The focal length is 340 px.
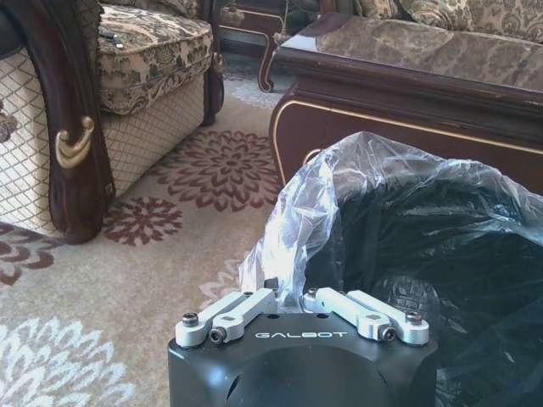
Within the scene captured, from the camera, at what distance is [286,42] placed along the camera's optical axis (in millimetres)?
631

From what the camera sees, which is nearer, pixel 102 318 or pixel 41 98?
pixel 41 98

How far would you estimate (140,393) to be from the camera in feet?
1.903

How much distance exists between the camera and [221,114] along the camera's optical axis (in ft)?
5.298

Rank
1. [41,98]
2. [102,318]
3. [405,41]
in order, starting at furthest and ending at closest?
[405,41], [102,318], [41,98]

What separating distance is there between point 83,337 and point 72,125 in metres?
0.429

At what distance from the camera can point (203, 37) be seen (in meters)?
1.046

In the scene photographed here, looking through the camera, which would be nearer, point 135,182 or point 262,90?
point 135,182

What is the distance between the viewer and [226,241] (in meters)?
0.917

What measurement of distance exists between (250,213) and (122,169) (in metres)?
0.384

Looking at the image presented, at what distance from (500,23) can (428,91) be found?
185.5cm

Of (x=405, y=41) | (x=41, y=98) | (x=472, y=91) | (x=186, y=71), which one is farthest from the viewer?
(x=186, y=71)

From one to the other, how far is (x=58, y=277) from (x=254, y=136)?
95.4cm

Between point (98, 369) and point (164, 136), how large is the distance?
0.733 m

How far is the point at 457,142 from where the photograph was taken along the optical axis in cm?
64.5

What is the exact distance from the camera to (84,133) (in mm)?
717

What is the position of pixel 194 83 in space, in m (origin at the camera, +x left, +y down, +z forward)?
(0.286, -0.459, 1.223)

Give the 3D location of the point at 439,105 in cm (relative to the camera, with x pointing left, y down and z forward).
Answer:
(-30.7, -18.9, 60.9)

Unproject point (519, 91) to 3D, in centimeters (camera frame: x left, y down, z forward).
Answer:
(-41.6, -19.8, 55.6)

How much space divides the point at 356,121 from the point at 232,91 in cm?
137.4

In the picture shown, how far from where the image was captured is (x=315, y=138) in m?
0.714

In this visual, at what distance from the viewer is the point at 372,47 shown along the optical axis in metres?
0.717

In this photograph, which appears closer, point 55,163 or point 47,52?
point 47,52
